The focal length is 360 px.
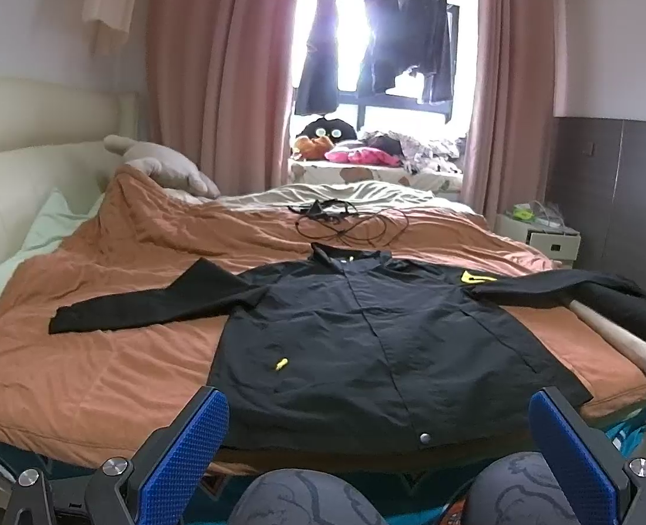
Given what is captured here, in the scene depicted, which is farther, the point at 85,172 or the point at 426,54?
the point at 426,54

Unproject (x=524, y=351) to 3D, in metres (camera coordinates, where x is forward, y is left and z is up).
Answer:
(0.538, -0.347, -0.154)

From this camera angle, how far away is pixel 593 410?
1.440ft

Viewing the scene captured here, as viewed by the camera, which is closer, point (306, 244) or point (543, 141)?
point (306, 244)

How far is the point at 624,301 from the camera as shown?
1.868 feet

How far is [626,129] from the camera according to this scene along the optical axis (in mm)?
1378

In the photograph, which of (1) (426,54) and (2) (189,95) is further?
(1) (426,54)

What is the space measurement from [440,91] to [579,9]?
129.3cm

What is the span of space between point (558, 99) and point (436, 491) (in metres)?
2.61

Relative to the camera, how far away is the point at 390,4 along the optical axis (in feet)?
6.80

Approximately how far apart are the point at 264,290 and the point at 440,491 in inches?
20.50

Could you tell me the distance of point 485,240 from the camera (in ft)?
4.12

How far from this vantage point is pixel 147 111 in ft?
5.97

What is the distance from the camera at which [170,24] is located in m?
1.62

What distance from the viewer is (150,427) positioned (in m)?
0.39

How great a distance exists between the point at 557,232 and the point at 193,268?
6.315 feet

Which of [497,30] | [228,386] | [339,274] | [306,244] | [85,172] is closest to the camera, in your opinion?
[228,386]

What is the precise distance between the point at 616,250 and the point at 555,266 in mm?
961

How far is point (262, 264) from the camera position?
1.03 metres

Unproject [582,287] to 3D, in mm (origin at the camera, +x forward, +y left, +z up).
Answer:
(680, -604, -53)

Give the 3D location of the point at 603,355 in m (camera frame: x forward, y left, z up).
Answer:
(0.534, -0.549, -0.180)

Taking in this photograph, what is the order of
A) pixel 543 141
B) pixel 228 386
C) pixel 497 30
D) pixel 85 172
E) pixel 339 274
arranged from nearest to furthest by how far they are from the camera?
pixel 228 386 < pixel 339 274 < pixel 85 172 < pixel 497 30 < pixel 543 141

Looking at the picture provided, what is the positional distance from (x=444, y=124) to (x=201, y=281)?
2.78 m
